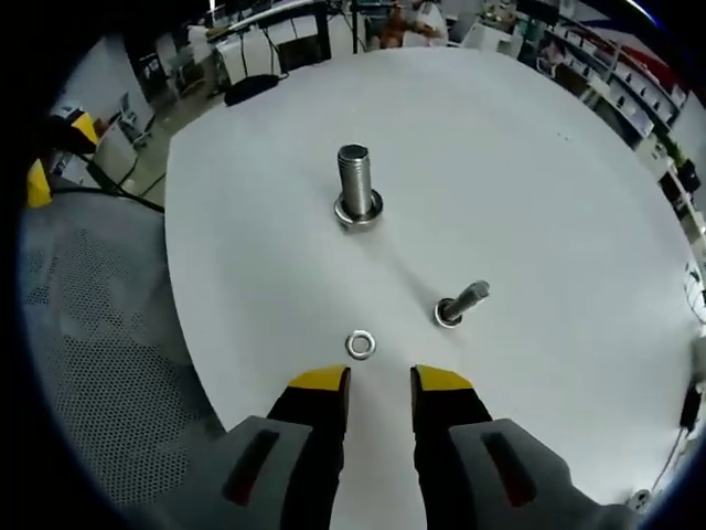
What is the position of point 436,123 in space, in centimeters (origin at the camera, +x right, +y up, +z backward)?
(8.7, 18.1, -24.8)

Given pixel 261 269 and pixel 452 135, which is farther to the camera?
pixel 452 135

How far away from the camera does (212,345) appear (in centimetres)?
14.6

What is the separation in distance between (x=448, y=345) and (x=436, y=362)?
0.015 metres

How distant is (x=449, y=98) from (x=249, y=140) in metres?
0.303

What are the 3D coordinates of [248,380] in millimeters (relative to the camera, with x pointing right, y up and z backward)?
(-85, -82, -137)

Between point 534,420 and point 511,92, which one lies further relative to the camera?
point 511,92

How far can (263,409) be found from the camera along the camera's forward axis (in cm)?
12.8

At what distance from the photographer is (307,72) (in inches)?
13.73

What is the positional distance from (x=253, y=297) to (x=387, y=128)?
23.0 centimetres

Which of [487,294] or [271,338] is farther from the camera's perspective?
[271,338]

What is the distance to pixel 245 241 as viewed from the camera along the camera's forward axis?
0.182m

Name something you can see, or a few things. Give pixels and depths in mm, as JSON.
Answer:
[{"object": "thinner bolt", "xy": [461, 301], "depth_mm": 116}, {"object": "thick threaded stud", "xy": [355, 187], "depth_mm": 142}, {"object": "large white round worktop", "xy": [552, 166], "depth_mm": 226}, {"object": "small washer", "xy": [360, 345], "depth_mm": 148}]

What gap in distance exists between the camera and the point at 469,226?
0.183 meters

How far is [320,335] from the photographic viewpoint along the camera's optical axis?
5.93 inches

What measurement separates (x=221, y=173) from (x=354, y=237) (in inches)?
7.50

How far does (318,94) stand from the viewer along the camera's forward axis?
0.952 ft

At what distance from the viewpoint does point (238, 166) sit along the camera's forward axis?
0.225m
